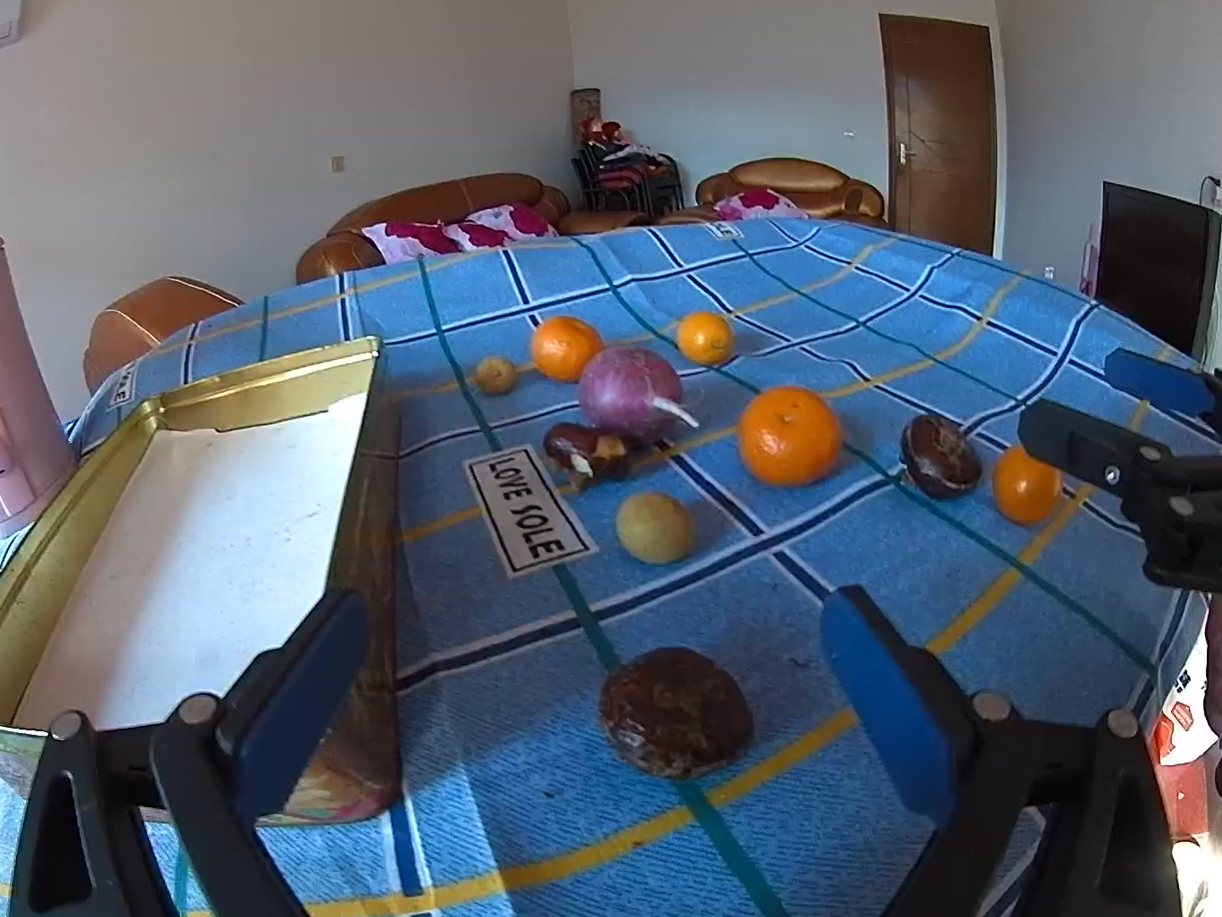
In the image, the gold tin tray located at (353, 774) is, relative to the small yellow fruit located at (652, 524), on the left.
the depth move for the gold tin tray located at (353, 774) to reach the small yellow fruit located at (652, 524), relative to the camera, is farther
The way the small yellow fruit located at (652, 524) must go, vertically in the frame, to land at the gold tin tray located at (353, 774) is down.
